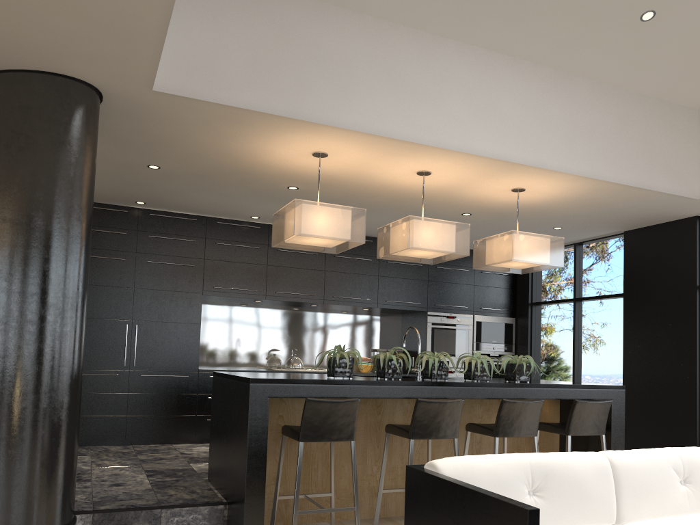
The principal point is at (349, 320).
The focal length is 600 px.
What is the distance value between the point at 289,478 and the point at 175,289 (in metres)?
3.02

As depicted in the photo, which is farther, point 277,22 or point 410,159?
point 410,159

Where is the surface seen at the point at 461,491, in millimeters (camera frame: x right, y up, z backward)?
(421, -646, -2273)

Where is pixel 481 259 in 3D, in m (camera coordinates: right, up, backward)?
(1.15, 0.53, -5.27)

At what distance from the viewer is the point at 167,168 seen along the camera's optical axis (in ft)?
16.5

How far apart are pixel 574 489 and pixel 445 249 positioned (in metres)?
2.32

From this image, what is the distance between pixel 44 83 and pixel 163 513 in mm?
2651

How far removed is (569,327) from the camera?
7.57 metres

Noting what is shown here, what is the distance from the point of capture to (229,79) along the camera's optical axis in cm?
372

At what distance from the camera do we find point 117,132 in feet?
13.9

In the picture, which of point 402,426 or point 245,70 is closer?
point 245,70

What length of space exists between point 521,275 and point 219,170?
4.81 metres

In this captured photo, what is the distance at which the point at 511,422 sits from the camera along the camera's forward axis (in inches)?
172

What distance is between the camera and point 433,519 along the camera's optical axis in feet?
8.00

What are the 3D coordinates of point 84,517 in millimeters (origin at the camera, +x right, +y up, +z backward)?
(-1615, -1197, -3670)

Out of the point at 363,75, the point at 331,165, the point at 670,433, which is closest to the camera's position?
the point at 363,75

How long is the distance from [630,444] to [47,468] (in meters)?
5.71

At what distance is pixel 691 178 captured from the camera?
5.36 metres

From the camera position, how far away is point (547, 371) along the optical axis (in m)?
7.88

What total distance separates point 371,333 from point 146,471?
3.95 meters

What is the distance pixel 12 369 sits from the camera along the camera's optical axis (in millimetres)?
3240

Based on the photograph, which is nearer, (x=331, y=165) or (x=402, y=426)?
(x=402, y=426)

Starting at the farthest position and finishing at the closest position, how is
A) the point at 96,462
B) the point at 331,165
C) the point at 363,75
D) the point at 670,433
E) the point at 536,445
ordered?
1. the point at 670,433
2. the point at 96,462
3. the point at 331,165
4. the point at 536,445
5. the point at 363,75
